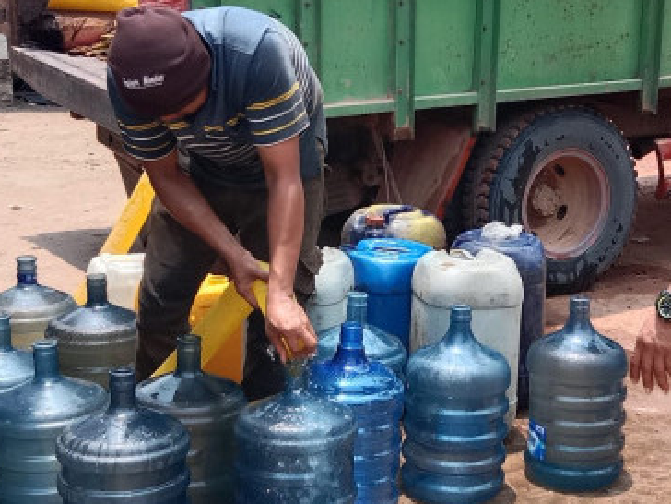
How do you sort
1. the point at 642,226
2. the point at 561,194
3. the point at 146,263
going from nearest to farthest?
the point at 146,263
the point at 561,194
the point at 642,226

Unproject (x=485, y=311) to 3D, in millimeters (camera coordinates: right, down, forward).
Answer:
(561, 221, 4538)

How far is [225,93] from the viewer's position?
3.55 metres

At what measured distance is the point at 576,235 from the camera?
696 cm

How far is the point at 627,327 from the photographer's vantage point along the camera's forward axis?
20.3ft

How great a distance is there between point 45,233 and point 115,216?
2.19ft

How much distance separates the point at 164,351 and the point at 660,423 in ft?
6.67

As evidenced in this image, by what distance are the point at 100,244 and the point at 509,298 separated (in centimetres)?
392

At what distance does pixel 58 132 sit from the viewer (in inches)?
483

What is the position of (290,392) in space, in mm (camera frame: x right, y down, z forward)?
(-127, 399, 3509)

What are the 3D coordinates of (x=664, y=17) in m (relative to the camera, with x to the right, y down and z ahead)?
(1.88, -1.34, 6.85)

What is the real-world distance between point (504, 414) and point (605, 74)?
3.10m

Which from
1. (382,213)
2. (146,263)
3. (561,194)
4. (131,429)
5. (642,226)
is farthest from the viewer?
(642,226)

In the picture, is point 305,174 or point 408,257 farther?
point 408,257

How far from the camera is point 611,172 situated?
271 inches

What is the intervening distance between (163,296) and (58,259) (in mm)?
3316

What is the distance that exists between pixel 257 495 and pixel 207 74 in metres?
1.19

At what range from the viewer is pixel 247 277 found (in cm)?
370

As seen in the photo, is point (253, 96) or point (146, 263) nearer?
point (253, 96)

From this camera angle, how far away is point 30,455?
144 inches

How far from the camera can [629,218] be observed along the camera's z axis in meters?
7.00

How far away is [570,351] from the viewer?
4.28m

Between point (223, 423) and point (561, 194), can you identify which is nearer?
point (223, 423)
